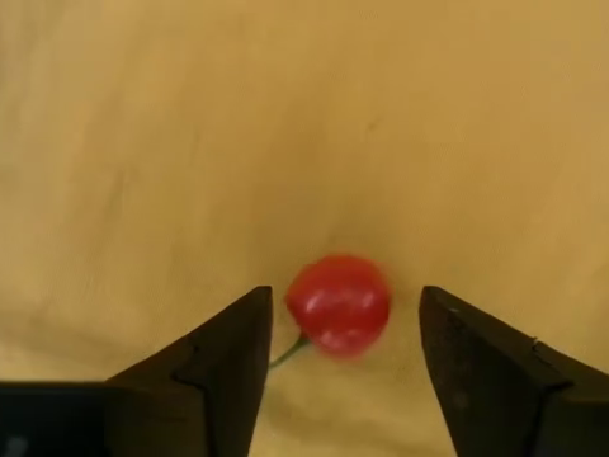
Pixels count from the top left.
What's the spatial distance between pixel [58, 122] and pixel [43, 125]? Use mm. 4 millimeters.
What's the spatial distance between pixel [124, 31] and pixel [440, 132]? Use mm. 92 millimeters.
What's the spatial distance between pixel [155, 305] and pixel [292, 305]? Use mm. 43 millimeters.
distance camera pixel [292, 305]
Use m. 0.100 meters.
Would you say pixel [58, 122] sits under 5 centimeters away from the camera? No.
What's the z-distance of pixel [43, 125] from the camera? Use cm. 11.6 centimeters.
